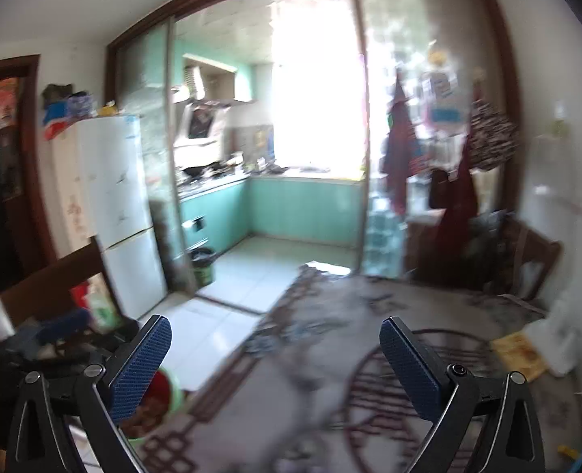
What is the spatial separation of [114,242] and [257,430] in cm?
154.4

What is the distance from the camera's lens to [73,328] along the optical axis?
151mm

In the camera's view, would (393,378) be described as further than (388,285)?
No

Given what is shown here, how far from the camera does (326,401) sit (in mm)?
359

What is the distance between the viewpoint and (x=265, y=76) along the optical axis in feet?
9.595

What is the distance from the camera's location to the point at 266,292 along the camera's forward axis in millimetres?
2001

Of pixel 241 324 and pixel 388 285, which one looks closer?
pixel 388 285

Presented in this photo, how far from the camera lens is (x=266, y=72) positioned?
2.902m

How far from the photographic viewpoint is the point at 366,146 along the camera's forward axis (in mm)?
1079

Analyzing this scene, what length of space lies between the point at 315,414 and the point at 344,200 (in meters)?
2.445

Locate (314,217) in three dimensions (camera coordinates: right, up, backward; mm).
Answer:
(267, 218, -2834)

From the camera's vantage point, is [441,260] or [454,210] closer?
[454,210]

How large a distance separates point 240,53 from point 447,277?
3066mm

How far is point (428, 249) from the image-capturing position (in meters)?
1.104

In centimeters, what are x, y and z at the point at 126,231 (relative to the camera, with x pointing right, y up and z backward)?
(-111.2, 4.2, -142.5)

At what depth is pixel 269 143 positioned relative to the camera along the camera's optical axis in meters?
3.256

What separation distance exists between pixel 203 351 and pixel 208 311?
1.366ft
